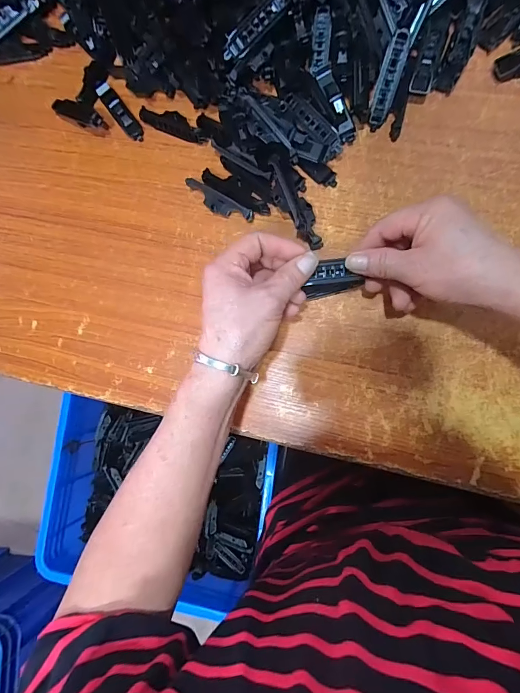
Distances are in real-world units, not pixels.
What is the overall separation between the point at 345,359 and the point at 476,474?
15.5 cm

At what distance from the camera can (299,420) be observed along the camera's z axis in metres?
0.355

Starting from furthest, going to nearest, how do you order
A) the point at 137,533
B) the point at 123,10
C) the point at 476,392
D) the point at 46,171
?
the point at 46,171 > the point at 123,10 > the point at 476,392 > the point at 137,533

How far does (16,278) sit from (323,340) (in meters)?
0.347

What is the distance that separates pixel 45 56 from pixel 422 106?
1.432 ft

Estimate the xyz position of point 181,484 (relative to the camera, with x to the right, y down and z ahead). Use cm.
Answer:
(-5.8, 10.1, 26.5)

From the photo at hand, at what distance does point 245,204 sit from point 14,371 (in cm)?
31.3

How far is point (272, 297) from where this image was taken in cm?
27.4

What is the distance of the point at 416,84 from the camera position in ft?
1.171

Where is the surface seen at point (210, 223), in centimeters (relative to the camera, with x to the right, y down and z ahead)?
(-5.3, -13.2, 38.8)

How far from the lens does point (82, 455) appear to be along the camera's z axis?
74.5 centimetres

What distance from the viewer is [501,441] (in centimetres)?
32.8

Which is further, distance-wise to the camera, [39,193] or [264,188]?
[39,193]

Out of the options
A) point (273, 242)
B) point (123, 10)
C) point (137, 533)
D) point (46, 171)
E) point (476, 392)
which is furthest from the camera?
point (46, 171)

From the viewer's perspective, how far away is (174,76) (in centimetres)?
38.7

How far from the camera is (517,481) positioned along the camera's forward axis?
322mm

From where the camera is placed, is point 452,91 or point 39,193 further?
point 39,193

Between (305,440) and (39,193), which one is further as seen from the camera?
(39,193)

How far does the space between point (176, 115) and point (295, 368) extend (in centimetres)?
30.3

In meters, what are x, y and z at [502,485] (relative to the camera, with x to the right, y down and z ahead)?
(0.216, 0.124, 0.323)

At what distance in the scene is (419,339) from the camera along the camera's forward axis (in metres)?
0.346

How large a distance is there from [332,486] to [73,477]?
1.861 ft

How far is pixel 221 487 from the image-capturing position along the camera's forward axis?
0.729 m
